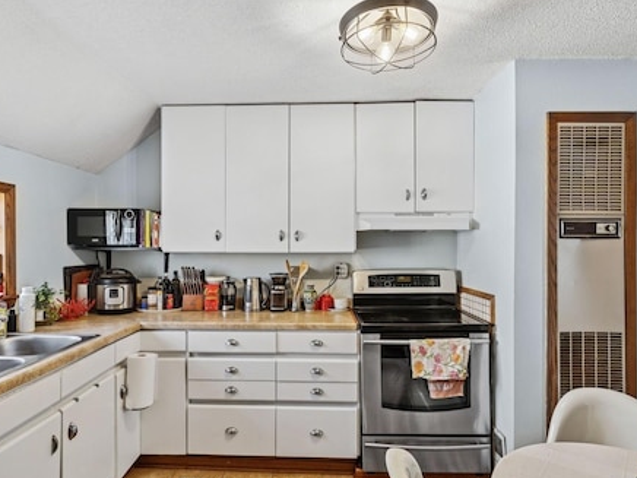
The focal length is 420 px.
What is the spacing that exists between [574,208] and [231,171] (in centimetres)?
204

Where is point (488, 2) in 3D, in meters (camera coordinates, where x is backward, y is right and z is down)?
(-1.76, 0.67, -0.94)

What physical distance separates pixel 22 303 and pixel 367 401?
1996mm

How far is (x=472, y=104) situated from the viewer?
112 inches

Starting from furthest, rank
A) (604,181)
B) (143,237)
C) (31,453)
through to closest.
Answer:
1. (143,237)
2. (604,181)
3. (31,453)

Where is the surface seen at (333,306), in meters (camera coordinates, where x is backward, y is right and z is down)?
(-3.05, 0.11, 0.49)

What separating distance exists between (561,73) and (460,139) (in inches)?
27.3

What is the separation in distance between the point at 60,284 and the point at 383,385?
2.20 meters

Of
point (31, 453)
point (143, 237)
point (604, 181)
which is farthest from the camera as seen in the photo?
point (143, 237)

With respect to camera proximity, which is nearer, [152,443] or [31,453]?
[31,453]

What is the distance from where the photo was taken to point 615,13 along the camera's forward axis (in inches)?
73.4

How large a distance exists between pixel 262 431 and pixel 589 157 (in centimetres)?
233

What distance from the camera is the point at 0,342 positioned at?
6.68 ft

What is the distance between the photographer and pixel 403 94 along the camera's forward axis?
2.78m

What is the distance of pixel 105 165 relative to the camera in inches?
126

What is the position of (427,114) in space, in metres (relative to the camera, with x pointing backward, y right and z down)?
(-2.86, 0.71, -0.81)

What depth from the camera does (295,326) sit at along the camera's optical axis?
8.23 feet

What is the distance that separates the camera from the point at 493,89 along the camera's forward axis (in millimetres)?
2557

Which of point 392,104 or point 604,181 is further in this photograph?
point 392,104

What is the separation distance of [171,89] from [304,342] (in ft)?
5.73

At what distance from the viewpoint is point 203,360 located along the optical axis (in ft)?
8.24

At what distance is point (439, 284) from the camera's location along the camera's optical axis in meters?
3.05

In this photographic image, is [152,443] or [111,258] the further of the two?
[111,258]
